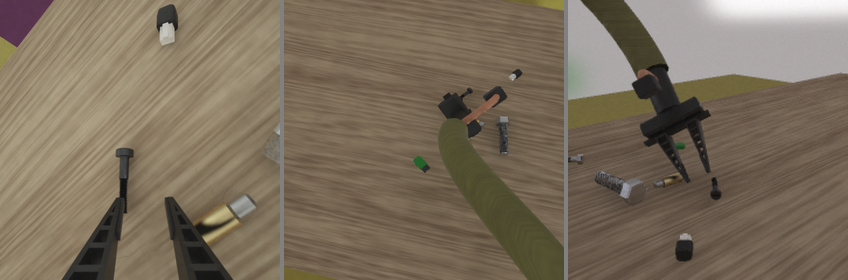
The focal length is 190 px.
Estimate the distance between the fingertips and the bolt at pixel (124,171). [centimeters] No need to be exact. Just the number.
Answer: 3
